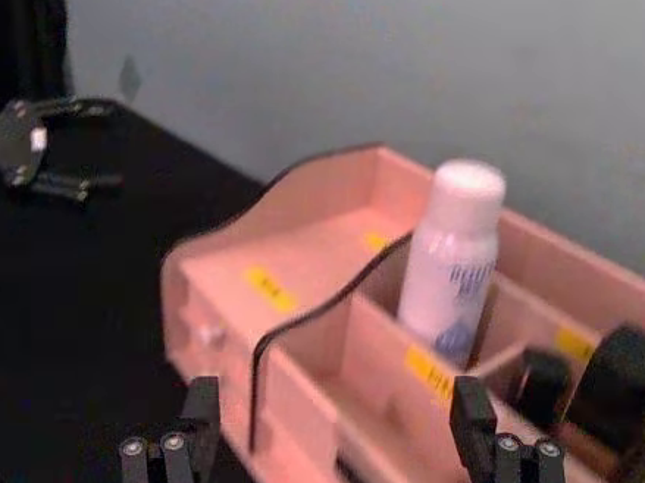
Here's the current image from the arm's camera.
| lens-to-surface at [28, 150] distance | 40.4 centimeters |
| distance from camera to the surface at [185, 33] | 72.0 centimeters |
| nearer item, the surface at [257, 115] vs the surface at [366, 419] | The surface at [366, 419] |
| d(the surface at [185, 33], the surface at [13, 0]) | 38.0 centimeters |
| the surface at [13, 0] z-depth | 88.9 centimeters |
